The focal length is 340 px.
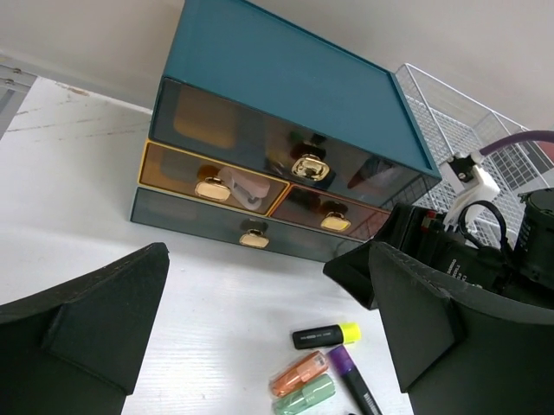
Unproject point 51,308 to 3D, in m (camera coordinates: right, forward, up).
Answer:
(-0.053, 0.077, -0.022)

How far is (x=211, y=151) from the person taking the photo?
353 millimetres

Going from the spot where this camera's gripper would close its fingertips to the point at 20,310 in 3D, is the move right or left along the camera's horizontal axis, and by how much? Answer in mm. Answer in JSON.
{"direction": "left", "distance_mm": 53}

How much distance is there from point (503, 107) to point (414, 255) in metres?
0.556

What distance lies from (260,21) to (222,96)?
0.190 meters

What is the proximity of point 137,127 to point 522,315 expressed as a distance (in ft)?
1.901

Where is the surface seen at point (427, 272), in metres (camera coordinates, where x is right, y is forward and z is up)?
(0.045, 0.103, -0.018)

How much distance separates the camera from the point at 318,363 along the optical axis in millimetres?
436

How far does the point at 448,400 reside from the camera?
8.3 cm

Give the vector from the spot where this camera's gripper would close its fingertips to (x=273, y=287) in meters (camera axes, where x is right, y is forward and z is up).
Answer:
(-0.003, 0.338, -0.092)

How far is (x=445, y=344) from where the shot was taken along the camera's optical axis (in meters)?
0.082

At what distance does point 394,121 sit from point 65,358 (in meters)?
0.438

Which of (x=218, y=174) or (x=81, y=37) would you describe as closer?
(x=218, y=174)

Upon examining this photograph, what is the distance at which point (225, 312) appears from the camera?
0.434 m

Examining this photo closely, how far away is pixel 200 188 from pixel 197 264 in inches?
4.98

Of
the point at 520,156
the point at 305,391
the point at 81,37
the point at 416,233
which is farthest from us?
the point at 520,156

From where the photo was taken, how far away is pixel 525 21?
0.536 metres

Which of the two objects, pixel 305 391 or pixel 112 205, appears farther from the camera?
pixel 112 205

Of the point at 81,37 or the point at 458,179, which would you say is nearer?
the point at 458,179

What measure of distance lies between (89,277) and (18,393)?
0.038 meters

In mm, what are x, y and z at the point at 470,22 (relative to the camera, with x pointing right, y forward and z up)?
(302, 531, 302)

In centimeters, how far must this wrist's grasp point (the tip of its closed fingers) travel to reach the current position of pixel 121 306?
6.3

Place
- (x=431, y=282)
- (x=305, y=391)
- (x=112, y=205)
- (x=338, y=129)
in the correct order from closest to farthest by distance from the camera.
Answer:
(x=431, y=282) → (x=338, y=129) → (x=305, y=391) → (x=112, y=205)

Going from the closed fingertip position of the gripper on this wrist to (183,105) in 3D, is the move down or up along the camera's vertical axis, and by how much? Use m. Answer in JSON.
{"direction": "up", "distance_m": 0.114}

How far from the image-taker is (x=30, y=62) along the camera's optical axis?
1.778ft

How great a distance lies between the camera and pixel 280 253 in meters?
0.523

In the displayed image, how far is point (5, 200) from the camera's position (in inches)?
15.45
